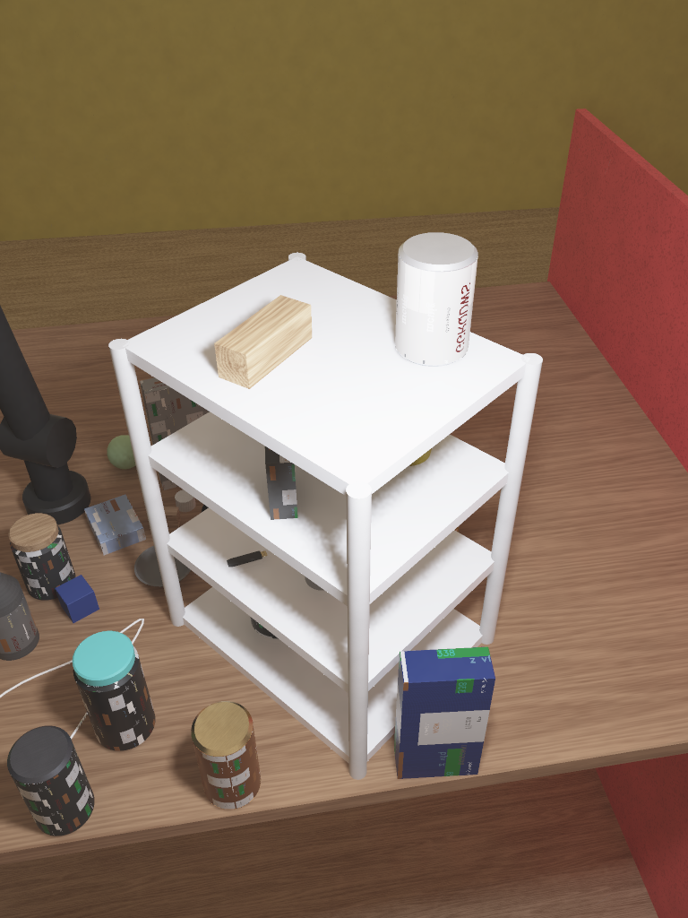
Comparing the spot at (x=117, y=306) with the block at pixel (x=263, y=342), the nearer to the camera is the block at pixel (x=263, y=342).
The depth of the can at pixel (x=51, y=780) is 848 millimeters.
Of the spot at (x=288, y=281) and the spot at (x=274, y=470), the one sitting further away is the spot at (x=288, y=281).
